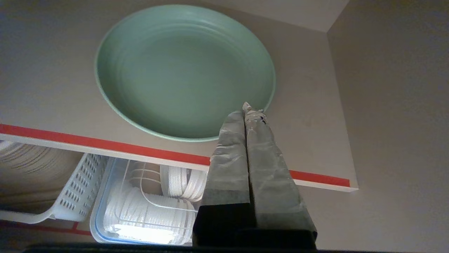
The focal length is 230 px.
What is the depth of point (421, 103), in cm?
19.5
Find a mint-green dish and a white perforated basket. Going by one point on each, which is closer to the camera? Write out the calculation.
Mint-green dish: at (184, 70), depth: about 28.8 cm
White perforated basket: at (70, 186), depth: about 40.9 cm
Comparison: 28.8 < 40.9
Closer to the camera: mint-green dish
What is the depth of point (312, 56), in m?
0.346
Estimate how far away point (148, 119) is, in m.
0.237
